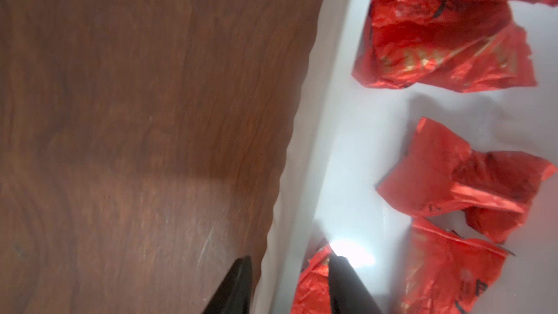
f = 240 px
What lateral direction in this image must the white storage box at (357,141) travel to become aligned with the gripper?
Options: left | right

left

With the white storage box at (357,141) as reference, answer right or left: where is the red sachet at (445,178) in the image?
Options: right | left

right

